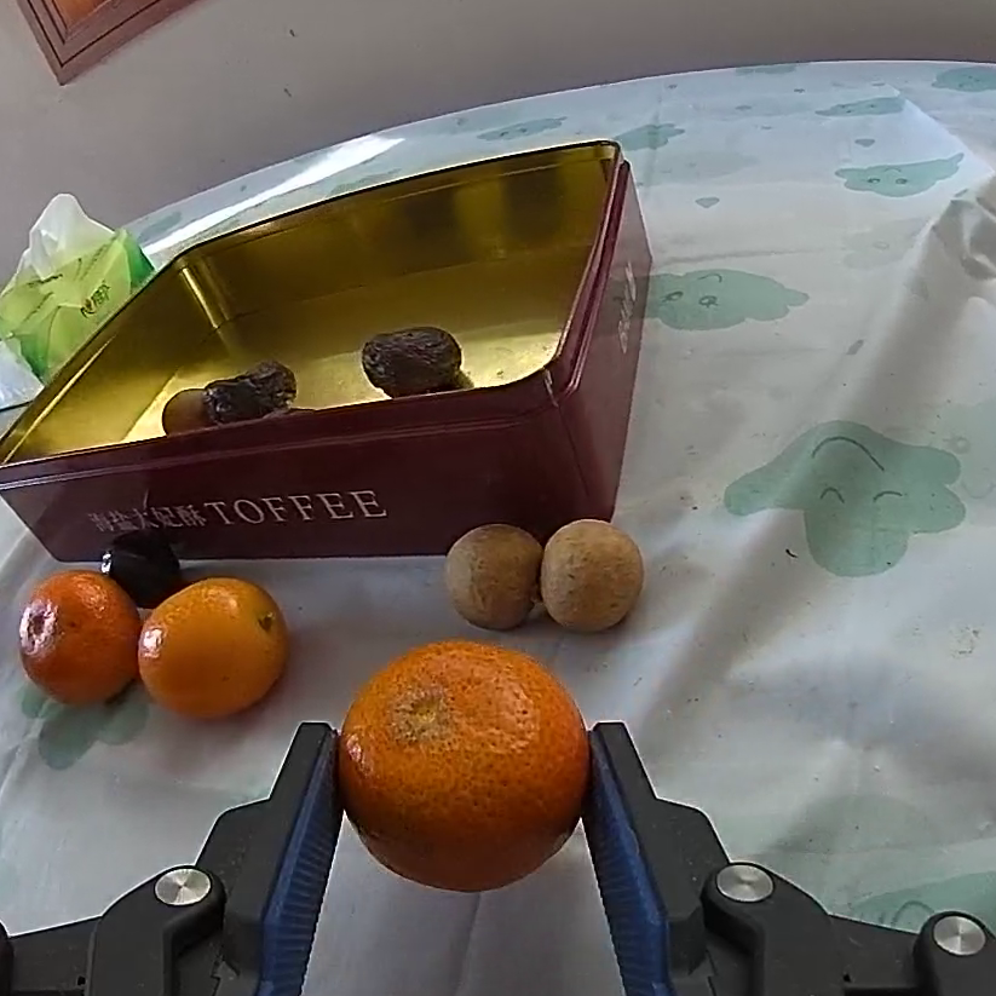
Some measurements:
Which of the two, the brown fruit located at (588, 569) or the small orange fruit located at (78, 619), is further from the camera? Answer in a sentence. From the camera's viewpoint, the farther of the brown fruit located at (588, 569) and the small orange fruit located at (78, 619) is the small orange fruit.
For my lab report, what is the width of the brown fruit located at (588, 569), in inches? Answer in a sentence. The span of the brown fruit located at (588, 569) from edge to edge is 0.9 inches.
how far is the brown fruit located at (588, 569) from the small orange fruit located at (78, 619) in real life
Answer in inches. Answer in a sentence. distance from the small orange fruit located at (78, 619) to the brown fruit located at (588, 569) is roughly 5.6 inches
